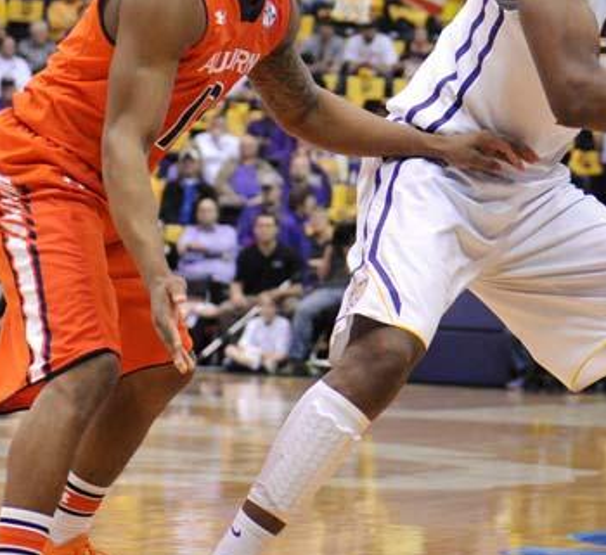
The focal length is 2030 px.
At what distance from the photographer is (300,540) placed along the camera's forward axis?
242 inches

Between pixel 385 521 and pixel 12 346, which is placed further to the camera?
pixel 385 521

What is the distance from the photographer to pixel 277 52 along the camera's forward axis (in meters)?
4.66

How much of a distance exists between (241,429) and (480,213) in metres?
6.03

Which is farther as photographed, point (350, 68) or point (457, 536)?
point (350, 68)

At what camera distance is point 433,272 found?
170 inches

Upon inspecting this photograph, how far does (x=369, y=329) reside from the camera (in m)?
4.24

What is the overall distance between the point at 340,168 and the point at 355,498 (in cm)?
1035

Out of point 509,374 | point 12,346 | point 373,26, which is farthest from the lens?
point 373,26

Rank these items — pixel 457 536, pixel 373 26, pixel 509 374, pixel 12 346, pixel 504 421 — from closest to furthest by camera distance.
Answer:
pixel 12 346, pixel 457 536, pixel 504 421, pixel 509 374, pixel 373 26

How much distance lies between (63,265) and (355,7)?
533 inches

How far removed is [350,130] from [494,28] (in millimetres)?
407

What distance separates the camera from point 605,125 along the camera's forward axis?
13.7 feet

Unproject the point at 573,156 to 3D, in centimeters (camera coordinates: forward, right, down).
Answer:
(1706, 228, -102)

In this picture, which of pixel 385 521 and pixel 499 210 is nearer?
pixel 499 210

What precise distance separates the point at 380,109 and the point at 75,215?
1199cm

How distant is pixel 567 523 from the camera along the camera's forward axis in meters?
6.87

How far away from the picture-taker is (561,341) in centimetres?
462

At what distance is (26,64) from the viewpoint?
60.1 ft

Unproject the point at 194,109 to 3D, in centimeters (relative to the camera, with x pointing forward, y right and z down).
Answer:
(452, -24, -37)

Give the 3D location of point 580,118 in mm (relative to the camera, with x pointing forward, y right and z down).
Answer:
(4201, 577, -331)

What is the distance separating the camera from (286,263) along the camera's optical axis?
1604 cm

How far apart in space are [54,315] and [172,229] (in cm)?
1266
